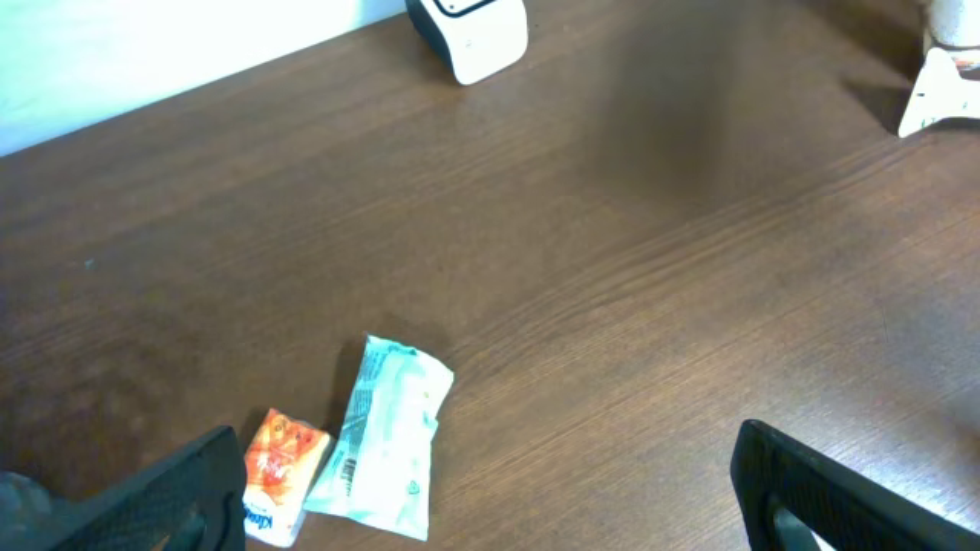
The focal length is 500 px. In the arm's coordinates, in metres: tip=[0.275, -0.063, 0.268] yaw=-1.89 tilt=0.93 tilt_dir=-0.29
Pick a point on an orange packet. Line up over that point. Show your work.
Orange packet: at (287, 449)
Where the gripper would land: (503, 506)
Offset right in the picture ≈ -0.146 m
Offset up in the picture ≈ 0.033 m
Picture right, in the arm's axes = (cos(yaw), sin(yaw)) = (cos(-1.89), sin(-1.89)) = (-0.314, -0.949)
Picture up, in the arm's axes = (-sin(yaw), cos(yaw)) = (0.949, -0.314)
Move = offset right · picture right + offset up · picture up = -0.146 · (-0.314, -0.949) + 0.033 · (0.949, -0.314) = (0.077, 0.128) m
New position = tip + move = (0.275, -0.063) + (0.077, 0.128) = (0.352, 0.065) m
Distance to move = √(0.077² + 0.128²) = 0.149 m
Lined up before moving (within 0.02 m)? 0.149 ≥ 0.02, so no
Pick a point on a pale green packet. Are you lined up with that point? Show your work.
Pale green packet: at (369, 490)
Where the gripper would land: (503, 506)
Offset right in the picture ≈ -0.086 m
Offset up in the picture ≈ 0.008 m
Picture right, in the arm's axes = (cos(yaw), sin(yaw)) = (cos(-1.89), sin(-1.89)) = (-0.314, -0.949)
Picture up, in the arm's axes = (-sin(yaw), cos(yaw)) = (0.949, -0.314)
Move = offset right · picture right + offset up · picture up = -0.086 · (-0.314, -0.949) + 0.008 · (0.949, -0.314) = (0.035, 0.079) m
New position = tip + move = (0.275, -0.063) + (0.035, 0.079) = (0.310, 0.016) m
Distance to move = √(0.035² + 0.079²) = 0.086 m
Lined up (within 0.02 m)? 0.086 ≥ 0.02, so no
